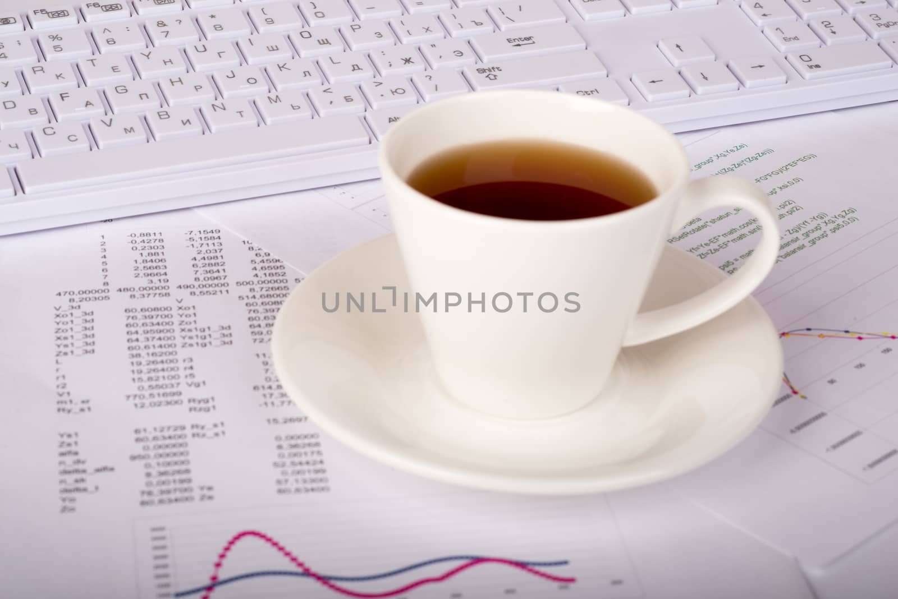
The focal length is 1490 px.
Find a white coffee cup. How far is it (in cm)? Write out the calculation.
Location: (551, 254)
Edges: (406, 268), (778, 233)
Size in the image = sqrt((778 - 406)^2 + (268 - 233)^2) = 374 px
True size ≈ 10.3 cm
Depth = focal length * true size / size in the image = 1490 * 10.3 / 374 = 41.0 cm
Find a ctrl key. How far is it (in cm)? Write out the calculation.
Location: (597, 90)
Edges: (561, 84), (628, 98)
Size in the image = sqrt((628 - 561)^2 + (98 - 84)^2) = 68 px
True size ≈ 2.4 cm
Depth = focal length * true size / size in the image = 1490 * 2.4 / 68 = 52.6 cm
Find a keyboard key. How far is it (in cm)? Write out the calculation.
Location: (191, 153)
Edges: (19, 178), (363, 129)
Size in the image = sqrt((363 - 19)^2 + (178 - 129)^2) = 347 px
True size ≈ 11.6 cm
Depth = focal length * true size / size in the image = 1490 * 11.6 / 347 = 49.8 cm
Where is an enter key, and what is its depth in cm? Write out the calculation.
Location: (528, 42)
Edges: (473, 46), (582, 37)
Size in the image = sqrt((582 - 473)^2 + (46 - 37)^2) = 109 px
True size ≈ 4.0 cm
Depth = focal length * true size / size in the image = 1490 * 4.0 / 109 = 54.7 cm
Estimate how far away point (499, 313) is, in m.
0.405
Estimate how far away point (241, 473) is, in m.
0.417
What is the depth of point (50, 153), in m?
0.490
